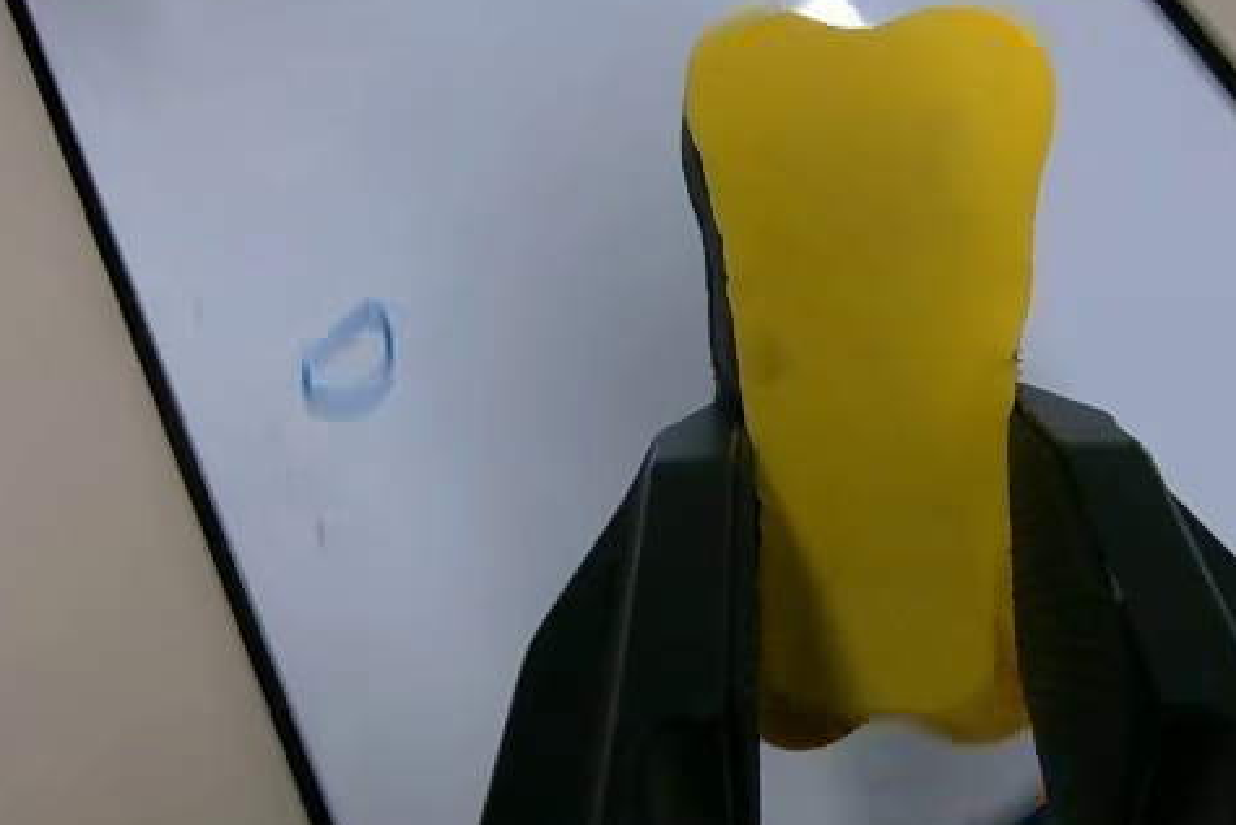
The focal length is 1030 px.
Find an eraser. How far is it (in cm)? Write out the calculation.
Location: (878, 469)
Opposite edges: (870, 27), (870, 719)
Size in pixels = 719 - 27 = 692 px
True size: about 6.3 cm
Depth = focal length * true size / size in pixels = 1030 * 6.3 / 692 = 9.4 cm
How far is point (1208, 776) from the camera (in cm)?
6.4
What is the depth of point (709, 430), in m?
0.090
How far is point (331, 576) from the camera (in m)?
0.192
